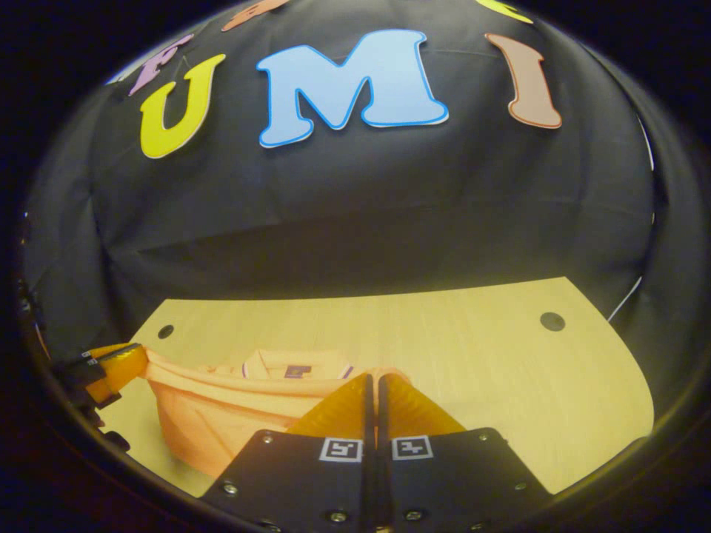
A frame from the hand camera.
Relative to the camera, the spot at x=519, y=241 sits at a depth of 17 inches.
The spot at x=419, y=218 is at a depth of 17 inches.
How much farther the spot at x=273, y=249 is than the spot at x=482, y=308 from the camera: 3 inches.
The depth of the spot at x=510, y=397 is 9 inches.
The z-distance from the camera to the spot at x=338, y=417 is 3 inches.
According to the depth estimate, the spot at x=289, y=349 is 15 inches from the camera.
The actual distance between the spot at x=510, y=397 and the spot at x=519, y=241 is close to 14 inches.
